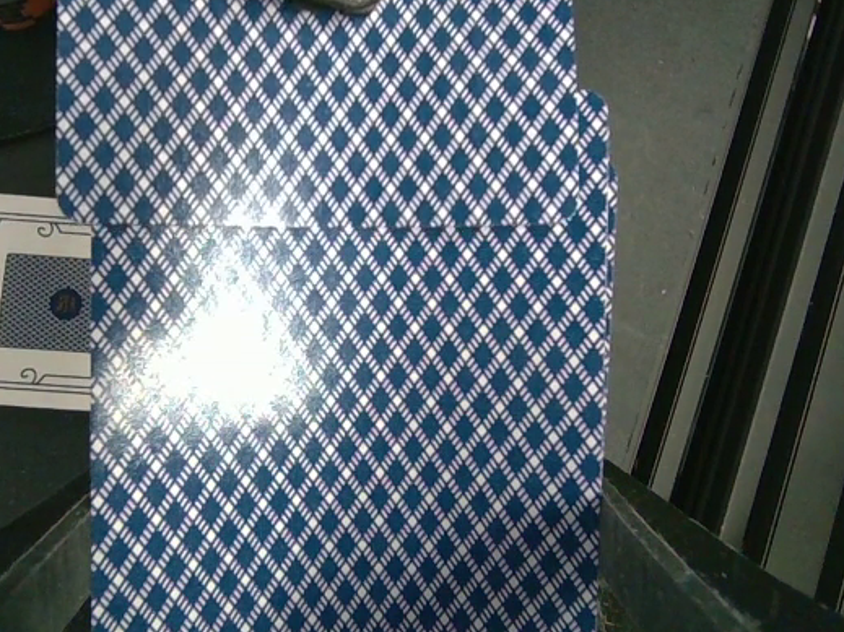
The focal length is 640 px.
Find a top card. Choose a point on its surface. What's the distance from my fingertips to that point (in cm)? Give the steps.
Where the fingertips would meet: pixel (350, 482), depth ≈ 9.6 cm
Top card: pixel (311, 46), depth ≈ 7.4 cm
Ahead = object depth − fingertip depth = 7.4 − 9.6 = -2.2 cm
Right of the fingertips ≈ -0.5 cm
Down from the fingertips ≈ -5.8 cm
Distance = √(ahead² + right² + down²) = √((-2.2)² + (-0.5)² + (-5.8)²) = 6.2 cm
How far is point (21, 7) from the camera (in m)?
0.206
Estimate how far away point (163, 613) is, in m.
0.073
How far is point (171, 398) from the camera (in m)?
0.073
